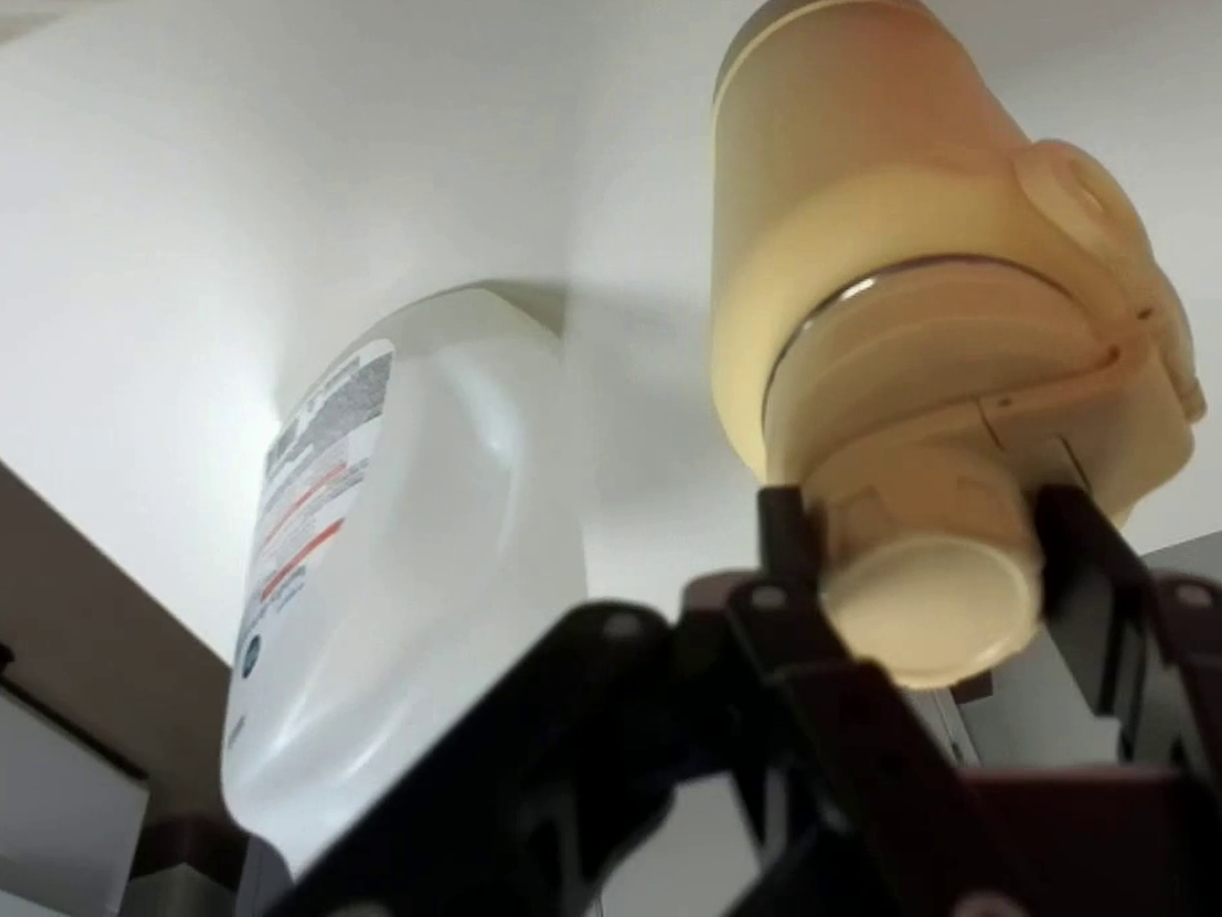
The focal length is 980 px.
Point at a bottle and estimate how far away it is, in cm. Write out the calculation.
Position in the image: (415, 581)
Endpoints: (228, 705), (562, 379)
Size in pixels = √((562 − 228)² + (705 − 379)²) = 467 px
Physical size ≈ 18.7 cm
Distance from the camera = focal length × physical size ÷ size in pixels = 980 × 18.7 ÷ 467 = 39.2 cm
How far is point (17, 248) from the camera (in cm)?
41.8
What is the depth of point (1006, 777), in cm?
9.6
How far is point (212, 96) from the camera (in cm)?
39.1
